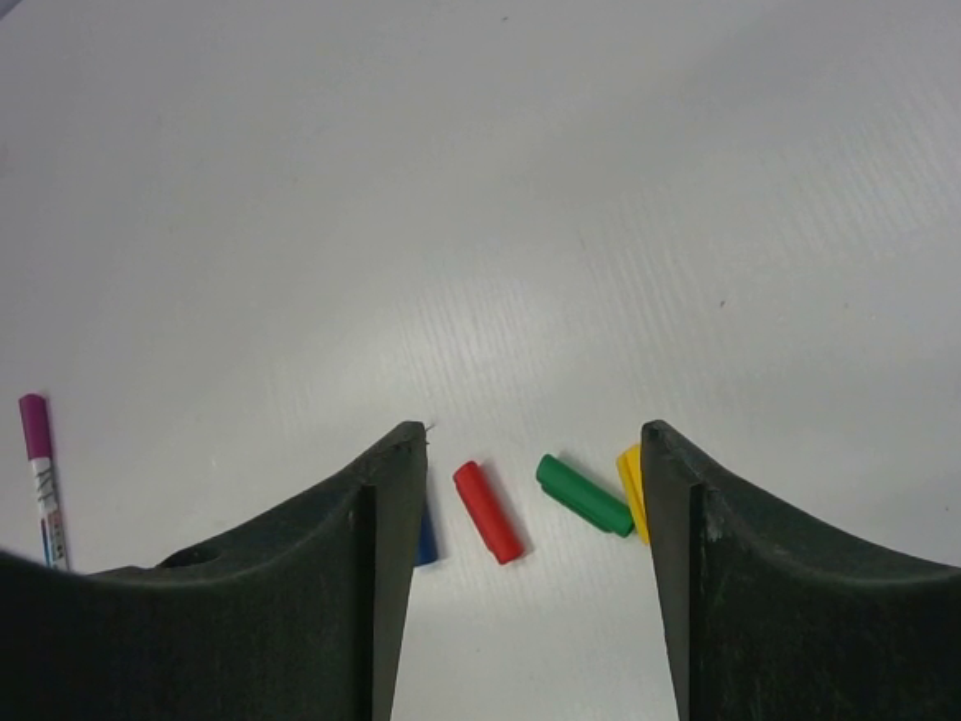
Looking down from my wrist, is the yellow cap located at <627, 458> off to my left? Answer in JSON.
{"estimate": false}
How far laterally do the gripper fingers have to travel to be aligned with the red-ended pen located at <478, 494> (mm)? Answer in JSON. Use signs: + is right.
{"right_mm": -23}
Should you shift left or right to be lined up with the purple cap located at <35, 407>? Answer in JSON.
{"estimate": "left"}
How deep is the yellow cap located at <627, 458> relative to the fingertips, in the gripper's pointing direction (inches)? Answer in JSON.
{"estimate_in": 1.6}
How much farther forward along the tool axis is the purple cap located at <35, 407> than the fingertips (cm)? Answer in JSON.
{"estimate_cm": 14.9}
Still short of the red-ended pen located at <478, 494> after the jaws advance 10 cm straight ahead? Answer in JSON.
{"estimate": false}
